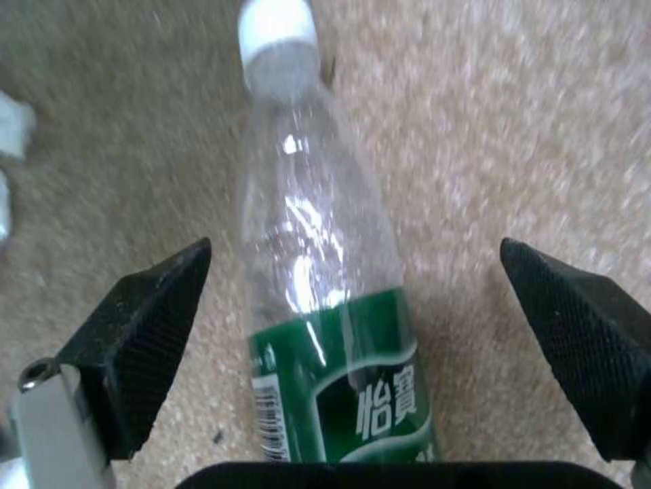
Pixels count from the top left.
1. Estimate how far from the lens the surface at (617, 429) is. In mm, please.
I'd say 73 millimetres.
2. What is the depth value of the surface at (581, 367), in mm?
It's roughly 83 millimetres from the lens.
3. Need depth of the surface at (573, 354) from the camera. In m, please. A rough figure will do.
The camera is 0.09 metres from the surface at (573, 354).
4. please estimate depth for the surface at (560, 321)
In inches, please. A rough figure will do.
The surface at (560, 321) sits about 4 inches away.
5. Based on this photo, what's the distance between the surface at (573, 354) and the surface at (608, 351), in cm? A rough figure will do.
About 1 centimetre apart.
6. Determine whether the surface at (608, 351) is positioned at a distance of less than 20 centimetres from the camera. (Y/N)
Y.
